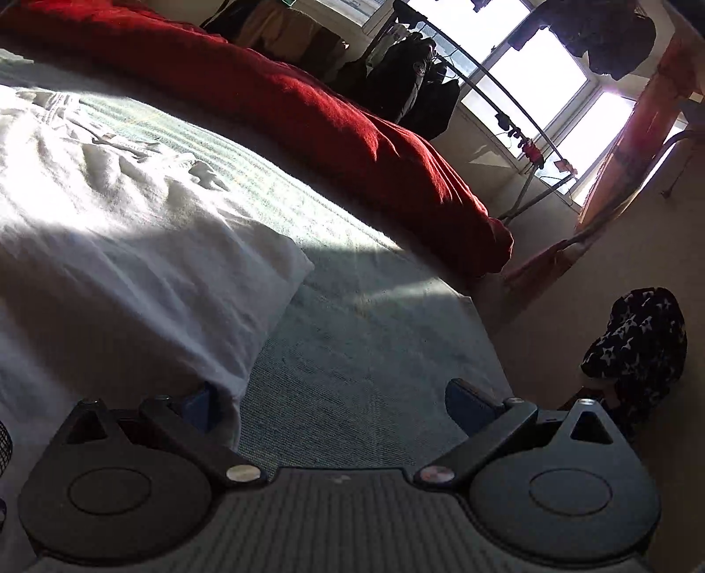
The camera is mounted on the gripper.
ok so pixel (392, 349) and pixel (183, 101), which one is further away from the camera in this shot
Pixel (183, 101).
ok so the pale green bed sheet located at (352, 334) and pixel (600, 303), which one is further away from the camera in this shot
Pixel (600, 303).
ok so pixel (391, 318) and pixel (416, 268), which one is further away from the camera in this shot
Pixel (416, 268).
